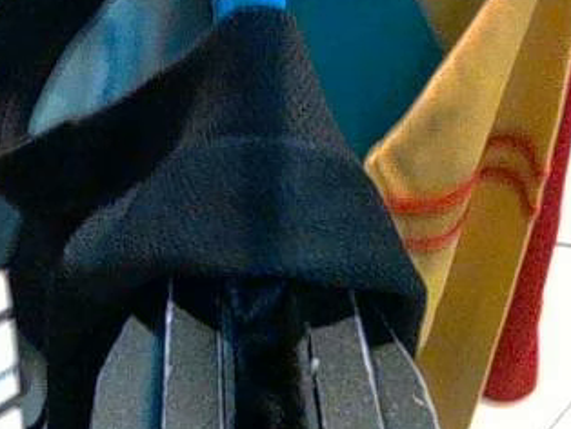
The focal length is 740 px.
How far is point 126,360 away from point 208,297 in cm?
1.1

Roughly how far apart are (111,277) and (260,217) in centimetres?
1.8

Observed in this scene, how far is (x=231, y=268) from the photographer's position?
0.264 feet

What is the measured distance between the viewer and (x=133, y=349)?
0.076m

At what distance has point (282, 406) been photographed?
7.7cm

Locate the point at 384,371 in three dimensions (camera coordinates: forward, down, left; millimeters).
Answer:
(75, 15, -9)

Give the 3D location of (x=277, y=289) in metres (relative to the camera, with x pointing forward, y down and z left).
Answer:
(0.080, 0.008, 0.001)

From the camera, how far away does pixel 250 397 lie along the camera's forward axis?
0.257 ft

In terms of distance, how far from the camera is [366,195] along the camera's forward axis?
0.086 metres

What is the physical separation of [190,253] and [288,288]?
1.1cm

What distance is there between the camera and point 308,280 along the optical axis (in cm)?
7.9

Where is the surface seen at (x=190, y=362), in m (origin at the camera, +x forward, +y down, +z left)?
(0.074, 0.014, 0.009)

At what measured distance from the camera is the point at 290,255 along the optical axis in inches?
3.16

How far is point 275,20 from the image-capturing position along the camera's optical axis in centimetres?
10.0

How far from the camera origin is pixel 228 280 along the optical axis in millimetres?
82
